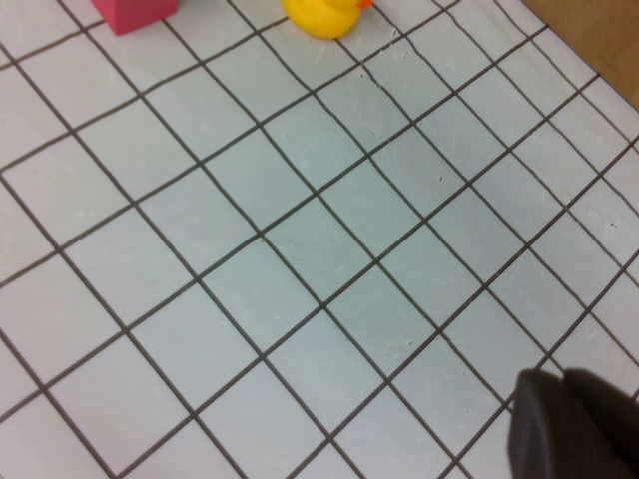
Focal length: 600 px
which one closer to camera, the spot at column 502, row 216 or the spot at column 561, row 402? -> the spot at column 561, row 402
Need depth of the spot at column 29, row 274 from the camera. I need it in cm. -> approximately 26.9 cm
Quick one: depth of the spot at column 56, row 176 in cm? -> approximately 28.8 cm
